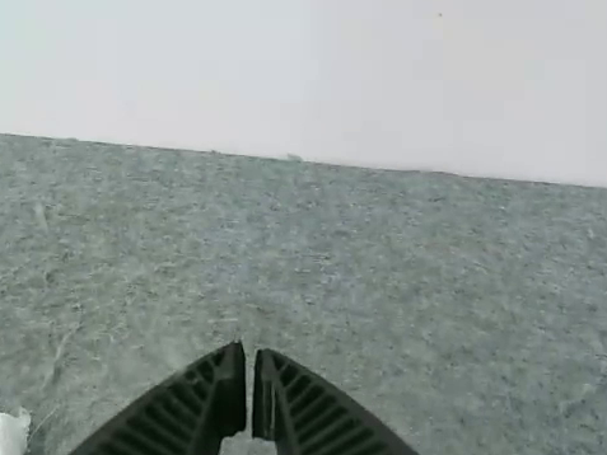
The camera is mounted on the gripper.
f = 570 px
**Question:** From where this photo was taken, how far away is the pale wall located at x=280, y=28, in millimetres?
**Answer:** 465 millimetres

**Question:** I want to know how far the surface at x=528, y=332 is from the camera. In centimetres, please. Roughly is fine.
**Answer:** 37 centimetres

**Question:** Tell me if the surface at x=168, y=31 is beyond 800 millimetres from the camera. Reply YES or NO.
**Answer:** NO

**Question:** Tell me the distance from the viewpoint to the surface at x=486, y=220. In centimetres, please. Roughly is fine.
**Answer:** 47 centimetres

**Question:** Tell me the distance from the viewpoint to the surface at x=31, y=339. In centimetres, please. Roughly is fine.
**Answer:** 35 centimetres

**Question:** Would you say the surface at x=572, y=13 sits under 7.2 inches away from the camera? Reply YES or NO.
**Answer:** NO

